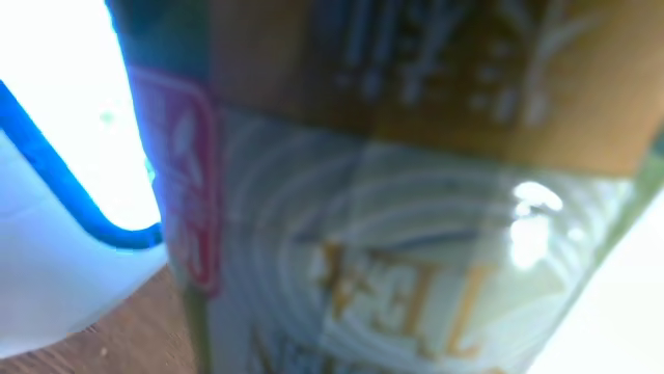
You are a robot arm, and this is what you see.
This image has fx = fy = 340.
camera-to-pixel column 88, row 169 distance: 9.0cm
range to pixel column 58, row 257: 8.4cm
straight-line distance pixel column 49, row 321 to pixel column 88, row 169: 4.0cm
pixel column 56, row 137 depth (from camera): 8.4cm
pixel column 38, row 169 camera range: 8.0cm
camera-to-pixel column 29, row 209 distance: 7.8cm
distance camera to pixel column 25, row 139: 7.8cm
